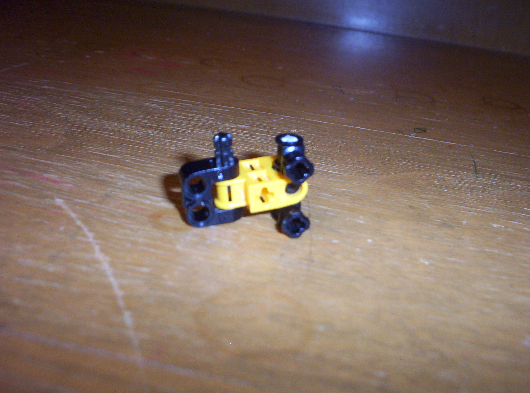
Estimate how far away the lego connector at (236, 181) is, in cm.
14.6
